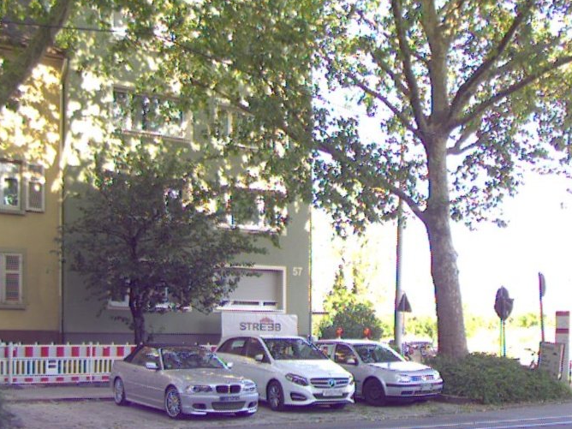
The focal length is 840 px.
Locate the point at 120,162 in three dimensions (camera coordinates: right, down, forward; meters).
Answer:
(-5.16, -1.51, 26.54)

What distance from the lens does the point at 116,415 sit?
15.1m

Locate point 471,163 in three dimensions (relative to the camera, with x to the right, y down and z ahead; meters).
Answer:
(5.79, -1.49, 26.91)

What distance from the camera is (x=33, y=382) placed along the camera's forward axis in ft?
67.7

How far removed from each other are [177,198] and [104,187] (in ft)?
8.83

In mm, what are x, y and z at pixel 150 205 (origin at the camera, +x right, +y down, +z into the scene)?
(-4421, -258, 27580)

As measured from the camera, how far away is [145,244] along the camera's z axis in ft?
79.9

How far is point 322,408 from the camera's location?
17.0 m

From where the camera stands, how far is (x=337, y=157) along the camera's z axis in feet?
66.8

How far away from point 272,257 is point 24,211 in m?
9.36

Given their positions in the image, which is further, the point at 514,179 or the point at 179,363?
the point at 514,179

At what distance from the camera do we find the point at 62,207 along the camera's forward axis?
2782 cm

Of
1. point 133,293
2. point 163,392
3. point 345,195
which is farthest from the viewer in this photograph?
point 133,293

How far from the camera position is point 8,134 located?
27.5 metres

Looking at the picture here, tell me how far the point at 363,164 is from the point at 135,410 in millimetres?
8069

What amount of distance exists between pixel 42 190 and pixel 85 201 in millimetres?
1434

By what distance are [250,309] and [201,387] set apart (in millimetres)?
14908

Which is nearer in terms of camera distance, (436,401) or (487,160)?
(436,401)

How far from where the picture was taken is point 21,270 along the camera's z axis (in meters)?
27.2

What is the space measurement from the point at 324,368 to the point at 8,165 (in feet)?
48.9

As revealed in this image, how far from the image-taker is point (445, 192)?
23421 millimetres

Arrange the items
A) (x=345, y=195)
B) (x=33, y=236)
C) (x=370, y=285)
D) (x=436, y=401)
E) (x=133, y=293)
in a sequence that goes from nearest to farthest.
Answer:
(x=436, y=401), (x=345, y=195), (x=133, y=293), (x=33, y=236), (x=370, y=285)

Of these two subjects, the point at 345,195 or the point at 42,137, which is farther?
the point at 42,137
